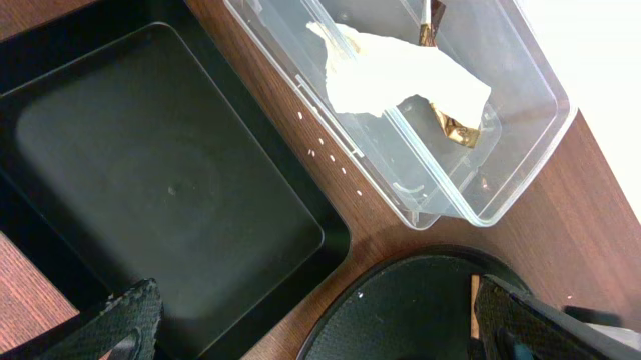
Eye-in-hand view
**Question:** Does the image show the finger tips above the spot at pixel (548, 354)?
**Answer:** Yes.

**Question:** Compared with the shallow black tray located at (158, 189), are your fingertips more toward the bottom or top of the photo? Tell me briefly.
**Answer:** The fingertips are closer to the bottom edge than the shallow black tray located at (158, 189).

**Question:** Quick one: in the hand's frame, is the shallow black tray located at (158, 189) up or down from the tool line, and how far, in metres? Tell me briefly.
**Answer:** It's 0.054 m down in the gripper's frame.

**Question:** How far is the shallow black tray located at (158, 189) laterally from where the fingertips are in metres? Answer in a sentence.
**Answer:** The lateral offset of the shallow black tray located at (158, 189) from the gripper fingertips is 0.136 m left.

